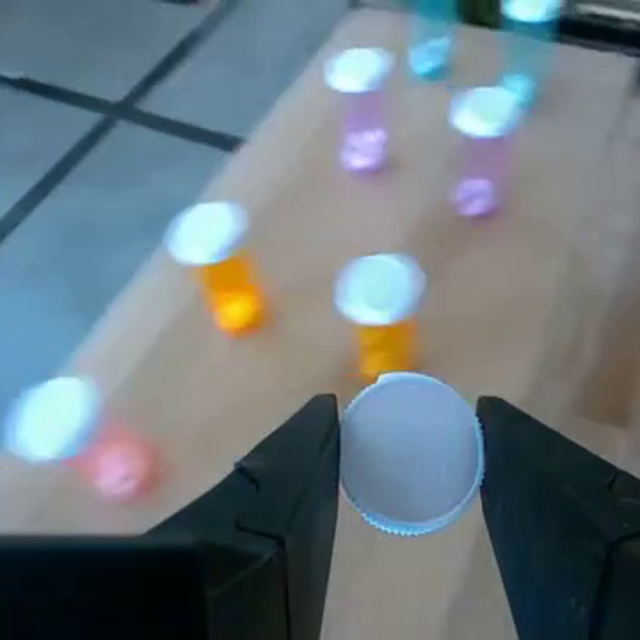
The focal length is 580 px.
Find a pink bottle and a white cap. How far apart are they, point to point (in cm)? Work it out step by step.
Pink bottle: pixel (59, 429), depth ~ 17.8 cm
White cap: pixel (409, 424), depth ~ 10.2 cm
Difference in the image plane ~ 10.4 cm
Depth difference = 17.8 - 10.2 = 7.6 cm
Distance = sqrt(difference in the image plane**2 + depth difference**2) = sqrt(10.4**2 + 7.6**2) = 12.9 cm
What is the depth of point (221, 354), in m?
0.261
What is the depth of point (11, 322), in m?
1.508
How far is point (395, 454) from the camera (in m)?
0.101
